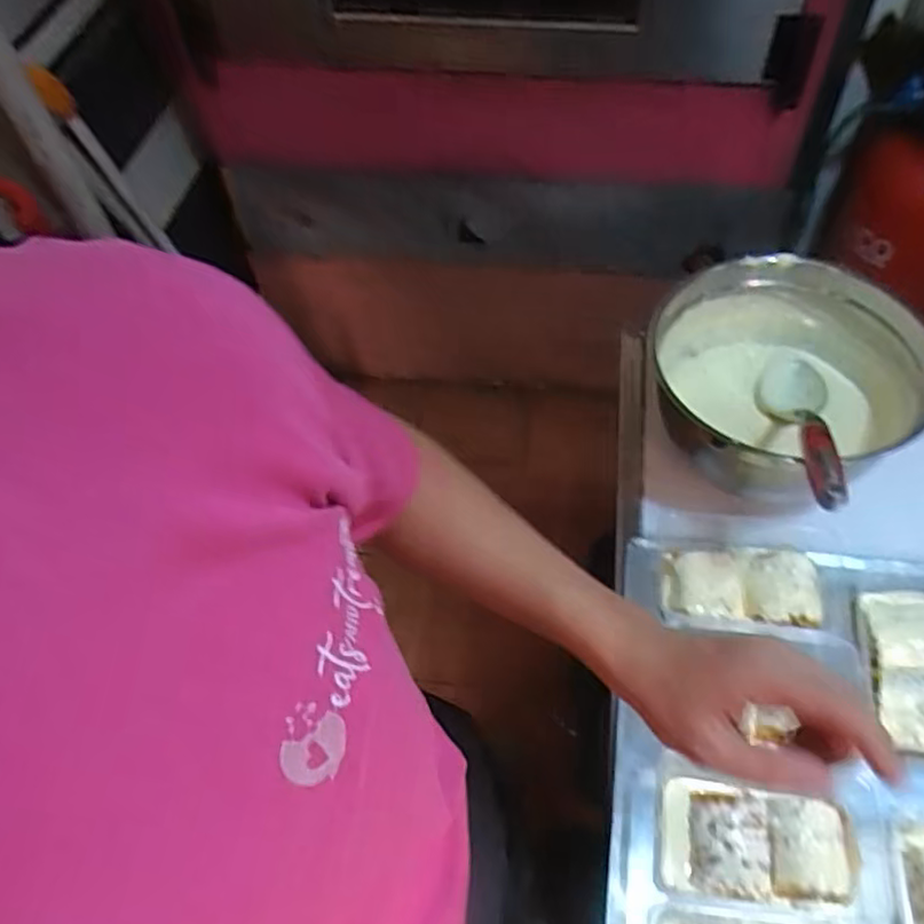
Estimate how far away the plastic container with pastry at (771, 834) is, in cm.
57.4
